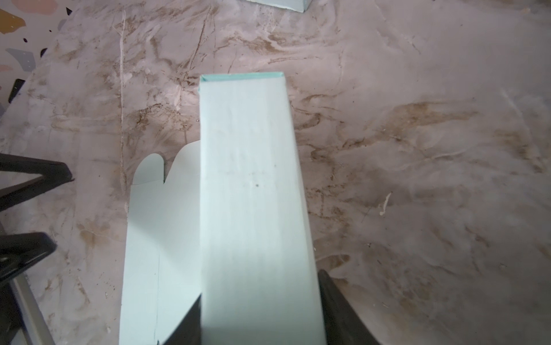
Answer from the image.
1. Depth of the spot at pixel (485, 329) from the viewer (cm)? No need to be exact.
about 12 cm
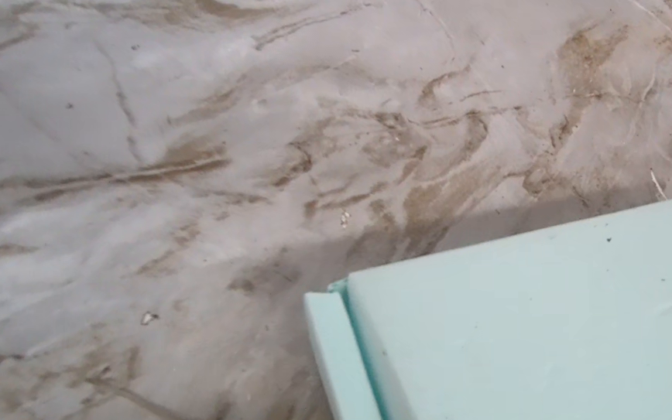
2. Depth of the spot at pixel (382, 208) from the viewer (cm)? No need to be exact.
about 19 cm
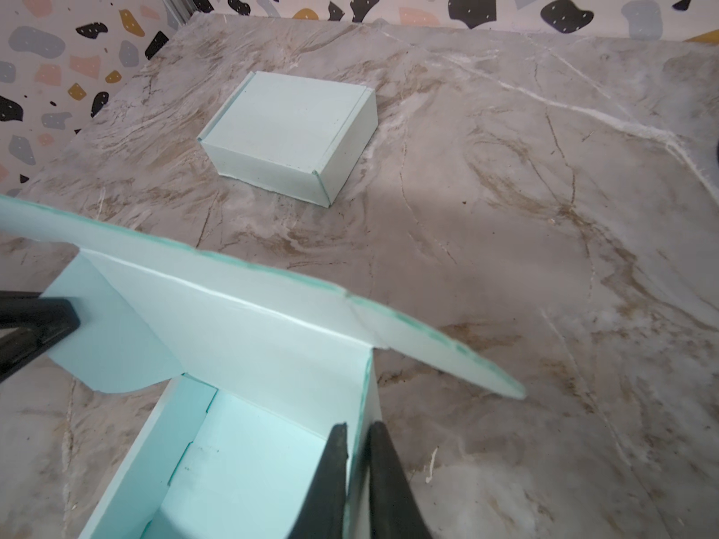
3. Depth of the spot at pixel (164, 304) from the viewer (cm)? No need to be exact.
about 14 cm
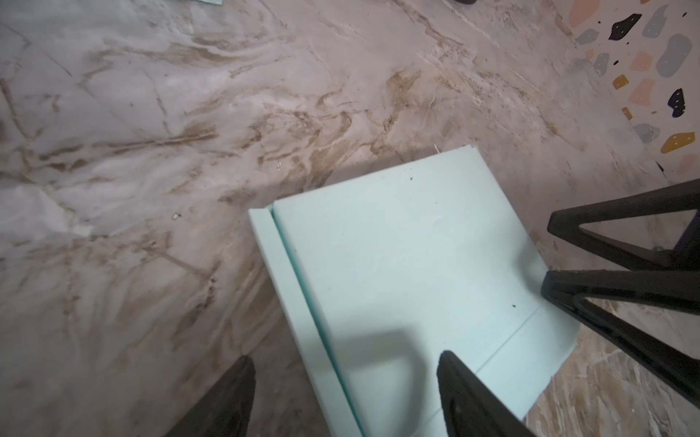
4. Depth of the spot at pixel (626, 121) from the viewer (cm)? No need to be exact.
about 43 cm
